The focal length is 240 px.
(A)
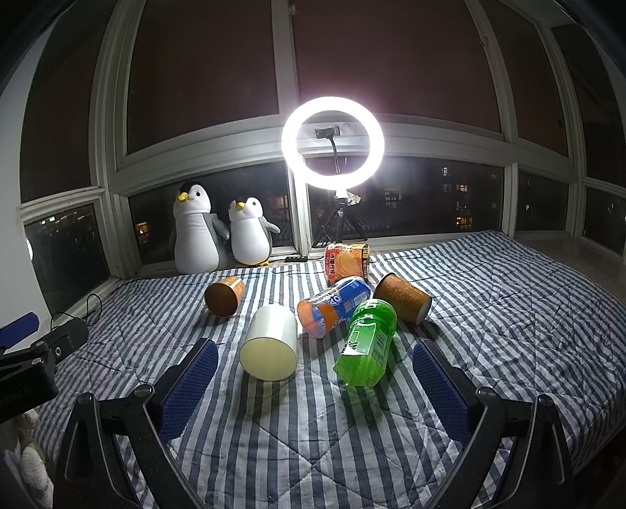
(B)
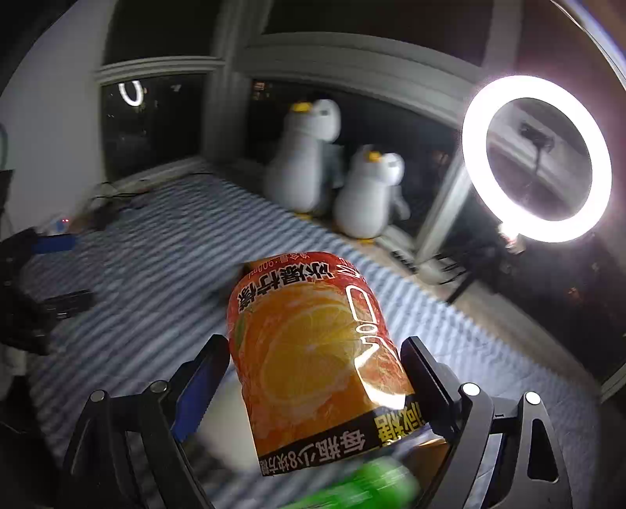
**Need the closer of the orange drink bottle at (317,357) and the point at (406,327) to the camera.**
The orange drink bottle at (317,357)

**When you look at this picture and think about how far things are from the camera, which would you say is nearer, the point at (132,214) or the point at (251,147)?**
The point at (132,214)

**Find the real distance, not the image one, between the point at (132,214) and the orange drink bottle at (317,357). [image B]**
Approximately 57.9cm

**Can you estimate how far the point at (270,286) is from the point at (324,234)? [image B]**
Approximately 41.4cm

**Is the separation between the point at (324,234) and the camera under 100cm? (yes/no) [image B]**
Yes

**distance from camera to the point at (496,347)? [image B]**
Approximately 35.9cm

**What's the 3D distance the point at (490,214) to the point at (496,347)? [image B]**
Approximately 27.5cm

